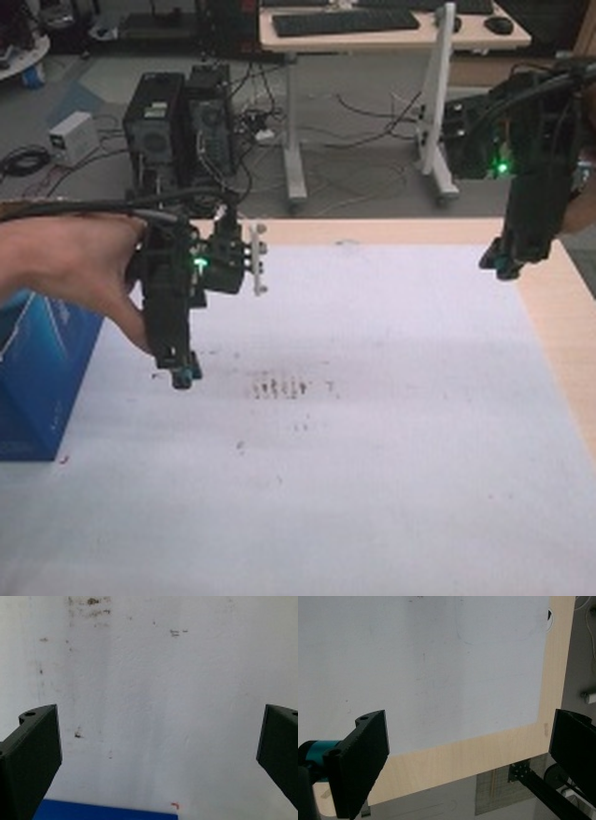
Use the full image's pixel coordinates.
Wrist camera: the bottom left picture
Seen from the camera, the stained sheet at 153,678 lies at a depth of 25.5 centimetres.
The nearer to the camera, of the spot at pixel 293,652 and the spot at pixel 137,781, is the spot at pixel 293,652.
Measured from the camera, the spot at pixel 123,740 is 27.5 centimetres away.
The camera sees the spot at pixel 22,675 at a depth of 26.0 centimetres.
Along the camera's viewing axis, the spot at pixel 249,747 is 27.1 centimetres out.
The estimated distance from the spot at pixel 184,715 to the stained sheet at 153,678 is 4.9 centimetres.
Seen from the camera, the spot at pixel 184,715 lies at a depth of 26.4 centimetres.
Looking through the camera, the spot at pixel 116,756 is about 28.1 centimetres away.
